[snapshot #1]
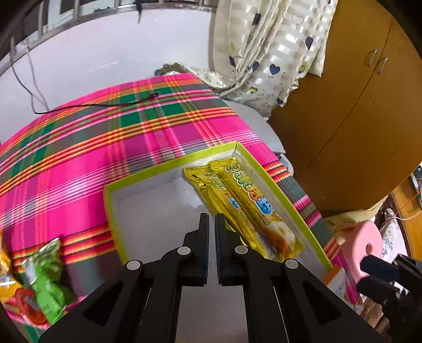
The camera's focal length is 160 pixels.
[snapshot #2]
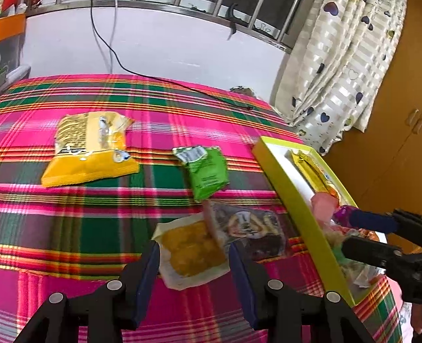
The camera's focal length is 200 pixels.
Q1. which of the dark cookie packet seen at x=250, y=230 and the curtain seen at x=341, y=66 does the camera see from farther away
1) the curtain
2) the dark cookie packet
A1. 1

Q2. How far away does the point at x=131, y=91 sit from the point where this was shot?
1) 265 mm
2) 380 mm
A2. 2

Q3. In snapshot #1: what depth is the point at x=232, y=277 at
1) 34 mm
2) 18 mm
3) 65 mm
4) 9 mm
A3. 3

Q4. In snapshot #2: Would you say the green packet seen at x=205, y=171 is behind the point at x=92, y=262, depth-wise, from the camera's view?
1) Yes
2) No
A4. 1

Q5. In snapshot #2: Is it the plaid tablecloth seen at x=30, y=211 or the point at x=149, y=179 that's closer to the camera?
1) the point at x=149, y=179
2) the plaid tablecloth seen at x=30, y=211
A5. 2

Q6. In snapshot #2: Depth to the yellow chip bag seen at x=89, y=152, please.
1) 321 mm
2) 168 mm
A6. 2

